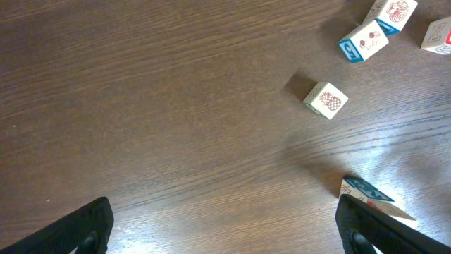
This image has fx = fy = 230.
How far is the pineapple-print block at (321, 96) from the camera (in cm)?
25.1
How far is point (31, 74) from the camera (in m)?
0.287
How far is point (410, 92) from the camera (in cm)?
27.6
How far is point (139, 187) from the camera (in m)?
0.308
